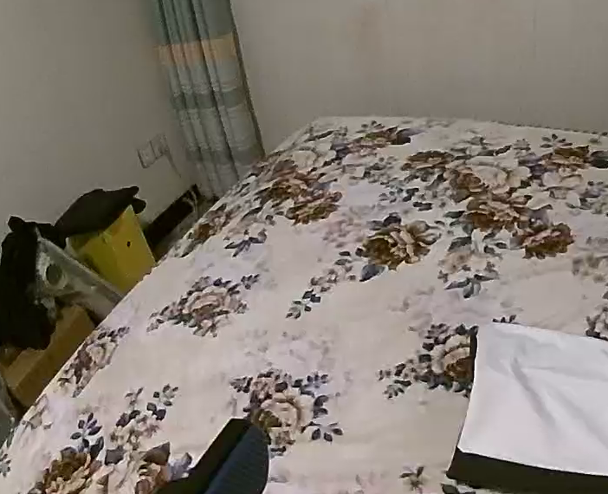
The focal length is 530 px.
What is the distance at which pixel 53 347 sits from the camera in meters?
1.63

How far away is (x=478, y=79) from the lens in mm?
1681

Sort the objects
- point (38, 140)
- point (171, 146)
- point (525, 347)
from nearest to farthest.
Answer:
point (525, 347) < point (38, 140) < point (171, 146)

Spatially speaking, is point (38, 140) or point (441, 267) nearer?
point (441, 267)

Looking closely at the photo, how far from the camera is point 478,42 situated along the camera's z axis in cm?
161.4

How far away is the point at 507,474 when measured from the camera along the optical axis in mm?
624

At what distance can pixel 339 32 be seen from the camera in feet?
6.11

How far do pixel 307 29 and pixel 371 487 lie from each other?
1.69m

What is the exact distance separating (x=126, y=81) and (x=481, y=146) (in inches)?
59.57

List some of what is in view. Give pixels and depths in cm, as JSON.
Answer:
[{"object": "yellow box", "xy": [117, 244], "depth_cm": 186.5}, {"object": "folded white garment", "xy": [567, 418], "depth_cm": 61.8}, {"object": "floral bedspread", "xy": [372, 292], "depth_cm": 106.0}]

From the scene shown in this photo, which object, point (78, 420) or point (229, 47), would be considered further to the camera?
point (229, 47)

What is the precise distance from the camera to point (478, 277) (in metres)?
1.01

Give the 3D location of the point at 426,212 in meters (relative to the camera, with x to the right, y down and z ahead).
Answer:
(0.291, -0.083, 1.236)

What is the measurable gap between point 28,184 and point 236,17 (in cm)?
105.0

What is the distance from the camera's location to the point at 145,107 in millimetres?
2220

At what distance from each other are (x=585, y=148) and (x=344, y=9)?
3.326 ft

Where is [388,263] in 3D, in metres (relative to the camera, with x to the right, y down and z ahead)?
(0.181, 0.036, 1.123)

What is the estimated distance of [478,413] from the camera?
652 millimetres
